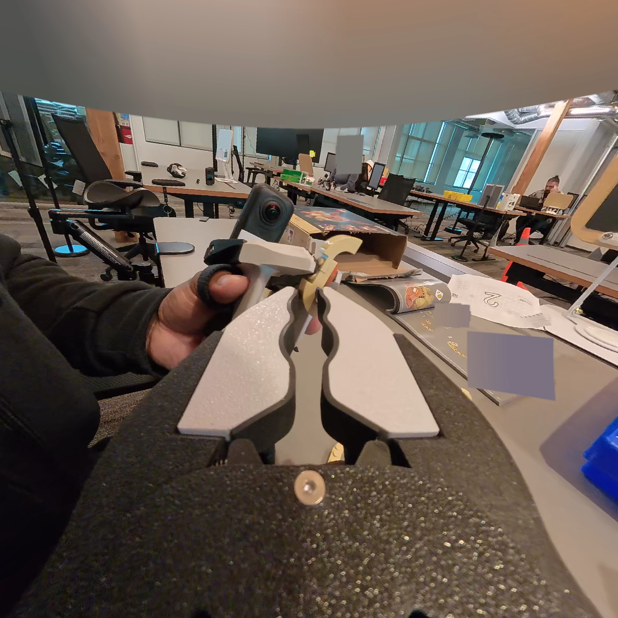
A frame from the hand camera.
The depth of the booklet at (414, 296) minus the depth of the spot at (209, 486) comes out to 36.5 centimetres.
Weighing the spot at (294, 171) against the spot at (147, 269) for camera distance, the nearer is the spot at (147, 269).
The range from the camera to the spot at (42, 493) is 14.9 centimetres.
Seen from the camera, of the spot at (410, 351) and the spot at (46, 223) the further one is the spot at (46, 223).
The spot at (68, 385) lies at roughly 18.7 centimetres from the camera.
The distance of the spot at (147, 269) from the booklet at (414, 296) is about 50.9 centimetres.
